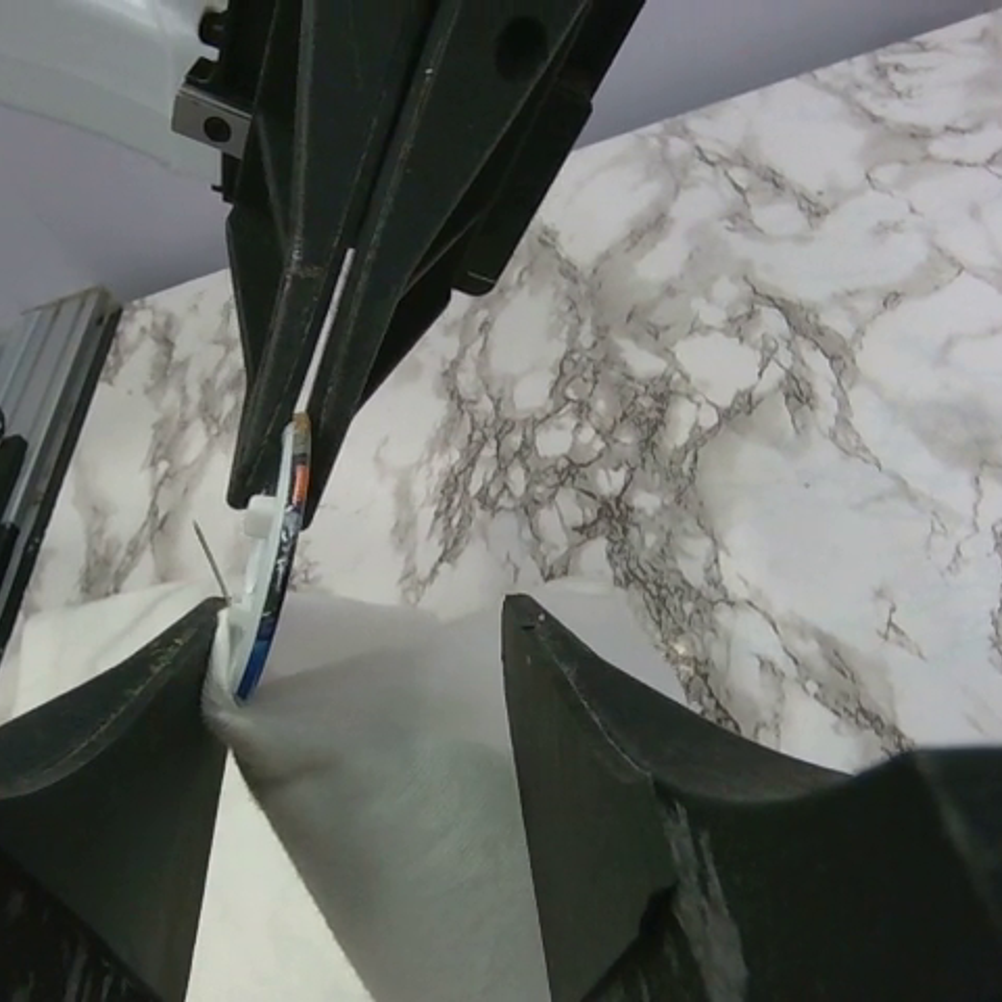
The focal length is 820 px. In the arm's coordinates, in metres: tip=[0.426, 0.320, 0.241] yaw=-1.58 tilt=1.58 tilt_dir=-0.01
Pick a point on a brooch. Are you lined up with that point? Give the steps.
Brooch: at (268, 554)
Where the gripper would land if it went straight down: (368, 613)
Error right in the image ≈ 0.001 m
Error up in the image ≈ -0.017 m (measured in the arm's xy plane; from this camera angle, the point appears above the landing spot)
Image right, in the arm's axes = (cos(yaw), sin(yaw)) = (cos(-1.58), sin(-1.58)) = (-0.009, -1.000)
Image up, in the arm's axes = (-sin(yaw), cos(yaw)) = (1.000, -0.009)
Move = error right × image right + error up × image up = 0.001 × (-0.009, -1.000) + (-0.017) × (1.000, -0.009) = (-0.017, -0.001) m
Target = tip + move = (0.426, 0.320) + (-0.017, -0.001) = (0.409, 0.319) m
Distance to move = √((-0.017)² + (-0.001)²) = 0.017 m
Lined up (within 0.02 m)? 0.017 < 0.02, so yes
